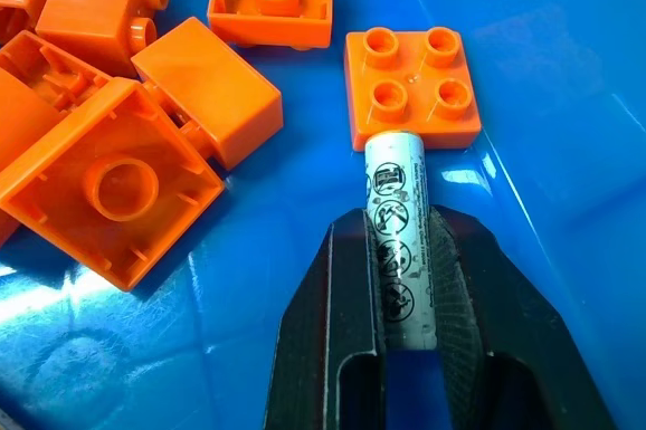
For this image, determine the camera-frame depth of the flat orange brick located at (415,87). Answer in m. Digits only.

0.12

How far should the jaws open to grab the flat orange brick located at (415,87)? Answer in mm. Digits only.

33

